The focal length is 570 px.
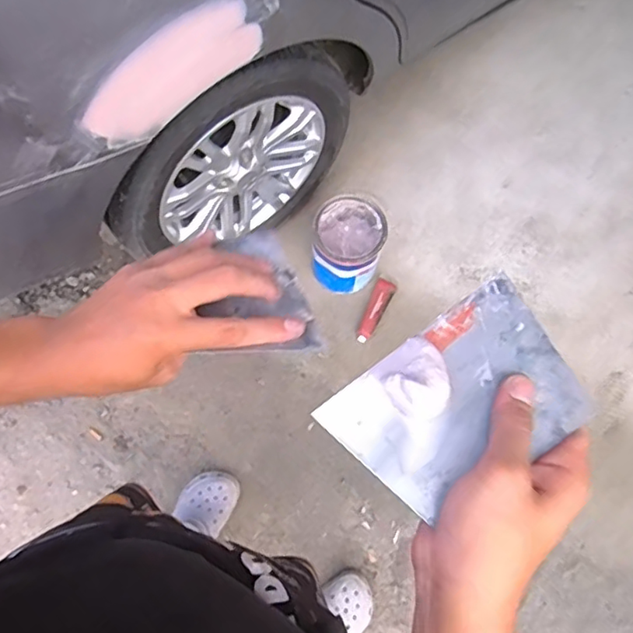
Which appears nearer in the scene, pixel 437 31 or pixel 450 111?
pixel 437 31

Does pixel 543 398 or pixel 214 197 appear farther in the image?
pixel 214 197

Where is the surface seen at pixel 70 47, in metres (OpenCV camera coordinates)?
(-0.304, -0.332, 0.709)

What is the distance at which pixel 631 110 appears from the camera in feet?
5.34

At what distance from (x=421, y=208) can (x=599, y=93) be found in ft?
2.13

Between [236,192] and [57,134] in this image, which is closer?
[57,134]

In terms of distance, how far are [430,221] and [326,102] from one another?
1.581 ft

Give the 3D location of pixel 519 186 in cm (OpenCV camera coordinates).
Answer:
(55.0, -35.3, 155.6)

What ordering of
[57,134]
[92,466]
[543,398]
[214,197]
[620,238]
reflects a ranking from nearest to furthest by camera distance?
[543,398]
[57,134]
[214,197]
[92,466]
[620,238]

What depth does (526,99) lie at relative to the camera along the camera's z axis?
1634 mm

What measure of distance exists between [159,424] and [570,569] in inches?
39.27

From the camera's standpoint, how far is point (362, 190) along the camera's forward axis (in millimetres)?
1520

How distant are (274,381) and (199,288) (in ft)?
3.50

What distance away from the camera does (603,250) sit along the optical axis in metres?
1.50

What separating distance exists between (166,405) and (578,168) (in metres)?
1.27

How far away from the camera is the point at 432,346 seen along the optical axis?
33.8 centimetres

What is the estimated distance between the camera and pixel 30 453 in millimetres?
1355

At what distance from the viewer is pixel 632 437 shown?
1333 millimetres

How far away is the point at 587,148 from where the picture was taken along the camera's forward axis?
5.234 ft

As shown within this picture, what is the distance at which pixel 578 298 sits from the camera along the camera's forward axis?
1.46m

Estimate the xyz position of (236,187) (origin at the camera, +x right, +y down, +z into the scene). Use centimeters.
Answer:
(-17.3, -27.9, 124.4)

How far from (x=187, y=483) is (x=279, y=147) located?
2.578 feet

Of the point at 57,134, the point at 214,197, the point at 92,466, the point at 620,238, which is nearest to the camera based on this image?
the point at 57,134
